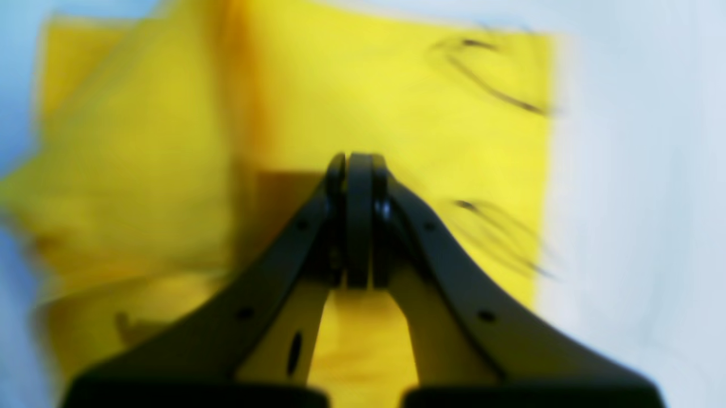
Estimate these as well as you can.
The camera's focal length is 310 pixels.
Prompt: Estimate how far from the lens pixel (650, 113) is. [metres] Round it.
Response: About 0.15 m.

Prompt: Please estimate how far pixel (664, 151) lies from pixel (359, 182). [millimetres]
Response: About 168 mm.

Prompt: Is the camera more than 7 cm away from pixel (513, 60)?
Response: Yep.

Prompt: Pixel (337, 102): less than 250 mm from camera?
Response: Yep.

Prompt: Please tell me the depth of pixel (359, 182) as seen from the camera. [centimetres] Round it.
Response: About 9 cm.

